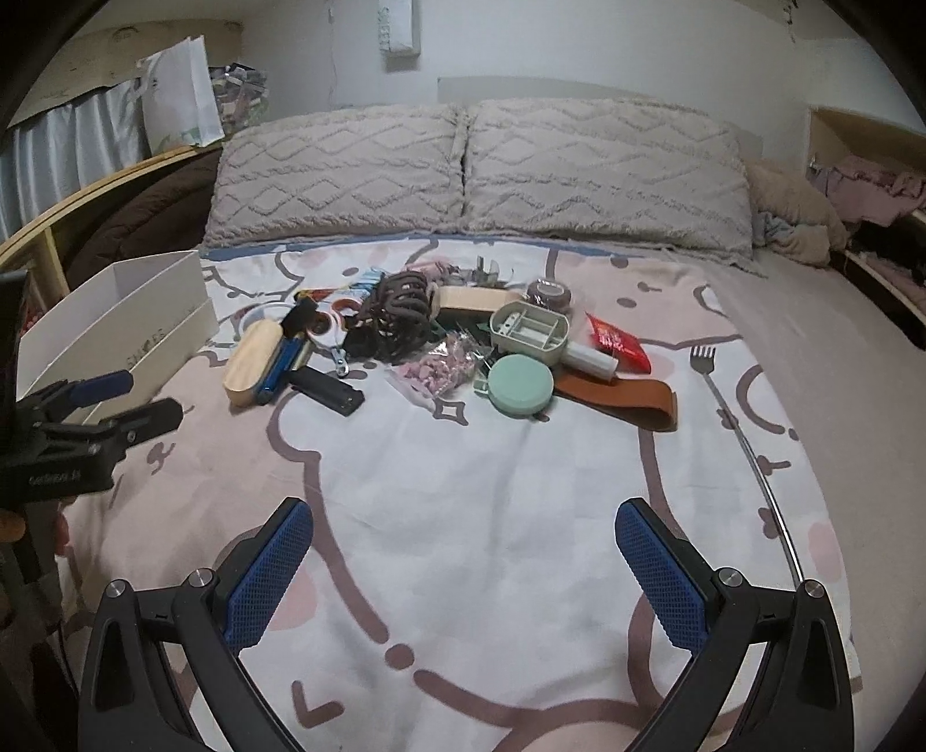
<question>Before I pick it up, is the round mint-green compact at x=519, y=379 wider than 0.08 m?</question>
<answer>no</answer>
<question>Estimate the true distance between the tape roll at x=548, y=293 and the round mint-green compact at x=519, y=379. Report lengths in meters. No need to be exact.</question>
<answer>It's about 0.13 m.</answer>
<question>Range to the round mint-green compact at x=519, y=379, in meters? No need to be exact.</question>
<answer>Maybe 0.26 m.</answer>
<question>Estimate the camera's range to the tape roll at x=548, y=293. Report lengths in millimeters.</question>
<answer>346 mm, roughly.</answer>
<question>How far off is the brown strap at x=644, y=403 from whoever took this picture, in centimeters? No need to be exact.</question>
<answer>Somewhere near 23 cm.</answer>
